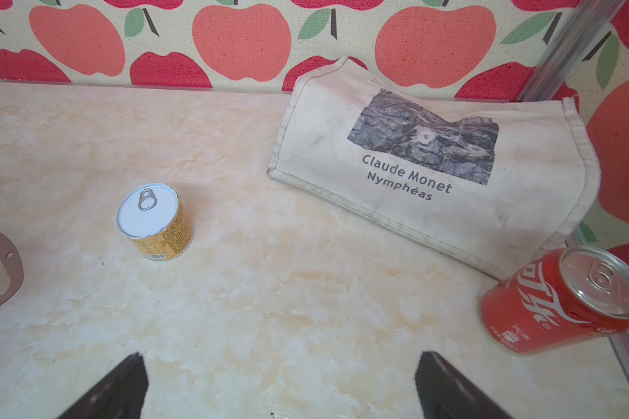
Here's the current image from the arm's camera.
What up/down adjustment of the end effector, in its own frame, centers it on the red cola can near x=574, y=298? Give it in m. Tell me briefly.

Move the gripper 0.067 metres down.

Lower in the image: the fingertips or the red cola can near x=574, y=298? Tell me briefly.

The fingertips are lower in the image.

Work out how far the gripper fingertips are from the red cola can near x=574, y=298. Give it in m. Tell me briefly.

About 0.252 metres from the red cola can near x=574, y=298.

